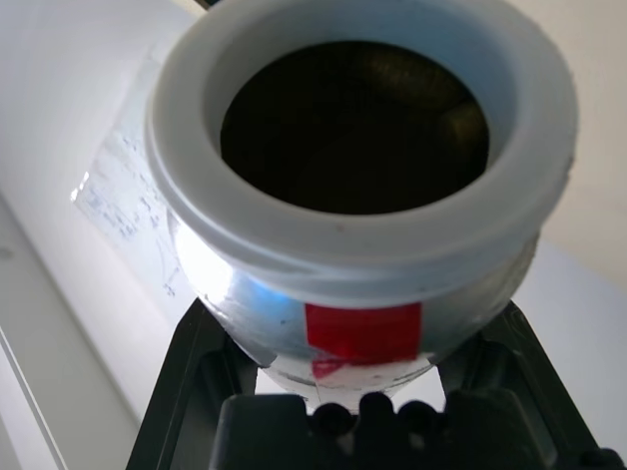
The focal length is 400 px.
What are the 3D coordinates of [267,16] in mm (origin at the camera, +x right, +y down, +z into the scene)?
(-8, -36, 65)

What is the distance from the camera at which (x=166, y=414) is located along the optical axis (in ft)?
0.229

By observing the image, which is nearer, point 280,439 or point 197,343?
point 280,439

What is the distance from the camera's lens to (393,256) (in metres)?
0.048

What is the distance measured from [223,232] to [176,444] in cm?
4.1

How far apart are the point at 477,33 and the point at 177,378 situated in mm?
80

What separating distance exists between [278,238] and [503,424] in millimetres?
44

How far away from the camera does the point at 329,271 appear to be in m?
0.048

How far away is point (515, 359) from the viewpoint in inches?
2.97

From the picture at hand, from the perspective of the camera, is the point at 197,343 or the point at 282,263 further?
the point at 197,343

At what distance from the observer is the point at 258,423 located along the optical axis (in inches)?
2.31

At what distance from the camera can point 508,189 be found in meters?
0.051

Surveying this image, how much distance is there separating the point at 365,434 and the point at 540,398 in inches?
1.36

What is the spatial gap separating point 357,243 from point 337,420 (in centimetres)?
3.1

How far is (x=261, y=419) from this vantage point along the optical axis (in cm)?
5.9

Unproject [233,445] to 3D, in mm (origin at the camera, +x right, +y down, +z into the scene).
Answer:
(-12, 30, 56)

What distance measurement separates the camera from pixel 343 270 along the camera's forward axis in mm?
47

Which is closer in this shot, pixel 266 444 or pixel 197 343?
pixel 266 444

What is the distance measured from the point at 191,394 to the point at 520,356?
0.064 metres

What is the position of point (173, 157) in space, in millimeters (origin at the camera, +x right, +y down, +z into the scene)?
(-19, -11, 54)

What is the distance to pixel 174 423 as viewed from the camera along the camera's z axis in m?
0.069
